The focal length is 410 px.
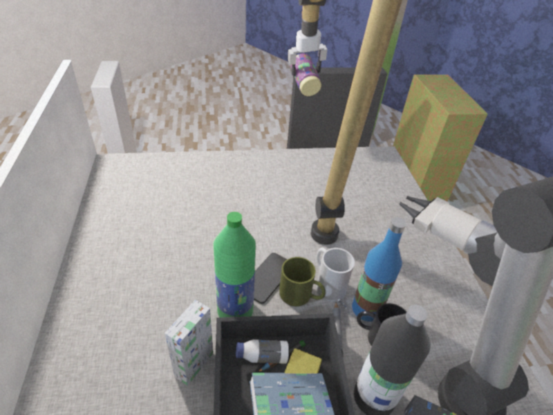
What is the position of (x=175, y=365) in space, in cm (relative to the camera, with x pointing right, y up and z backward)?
(-20.3, -31.7, -82.1)

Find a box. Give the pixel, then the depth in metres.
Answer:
[190, 342], 0.776 metres

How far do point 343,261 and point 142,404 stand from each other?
549 mm

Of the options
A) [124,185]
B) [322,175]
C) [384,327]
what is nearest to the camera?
[384,327]

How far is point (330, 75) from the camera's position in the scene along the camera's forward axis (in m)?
1.857

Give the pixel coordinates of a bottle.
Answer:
(392, 362)

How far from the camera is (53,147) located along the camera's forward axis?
1052 mm

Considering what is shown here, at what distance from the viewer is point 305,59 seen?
1337mm

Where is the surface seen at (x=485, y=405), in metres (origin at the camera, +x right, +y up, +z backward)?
(0.377, -0.357, -0.739)

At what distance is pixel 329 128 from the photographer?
2.052 m

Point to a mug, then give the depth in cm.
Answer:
[298, 274], 105.1 cm

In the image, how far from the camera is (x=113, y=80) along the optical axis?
2.043m

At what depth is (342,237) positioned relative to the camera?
1.200 meters

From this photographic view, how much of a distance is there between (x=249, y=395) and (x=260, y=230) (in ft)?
1.573

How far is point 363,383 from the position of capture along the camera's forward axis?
2.611 ft

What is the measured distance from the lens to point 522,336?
683 mm

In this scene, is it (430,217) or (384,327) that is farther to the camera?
(430,217)

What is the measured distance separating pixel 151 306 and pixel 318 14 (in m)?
0.910

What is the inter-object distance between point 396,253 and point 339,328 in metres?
0.234

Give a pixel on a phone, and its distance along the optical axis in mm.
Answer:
(267, 277), 1064 mm

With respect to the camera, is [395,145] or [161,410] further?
[395,145]
